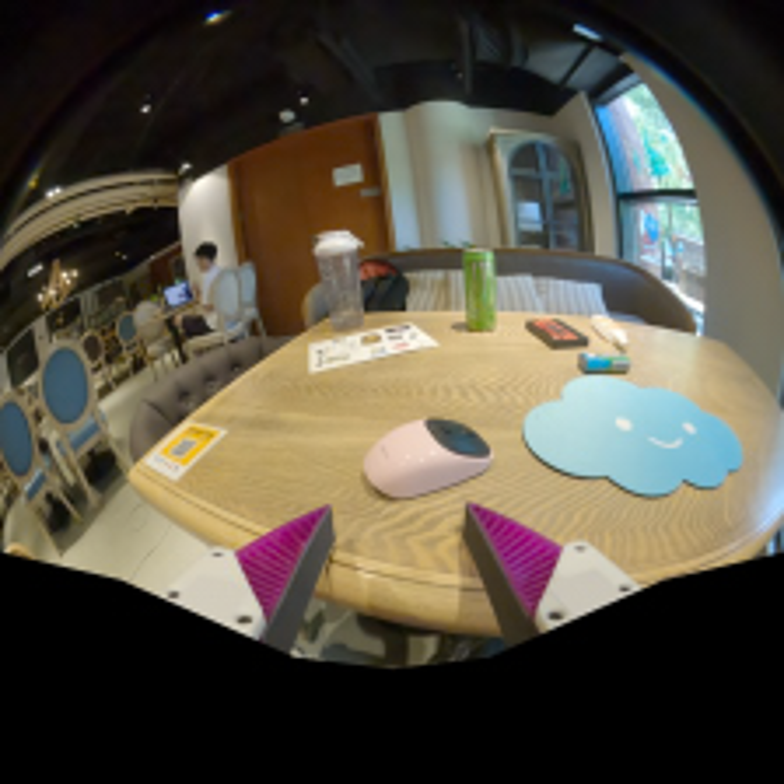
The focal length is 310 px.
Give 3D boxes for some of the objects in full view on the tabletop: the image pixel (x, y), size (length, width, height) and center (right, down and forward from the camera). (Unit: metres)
pink computer mouse: [432, 456]; [0.099, 0.047, 0.035]; [0.029, 0.054, 0.240] m

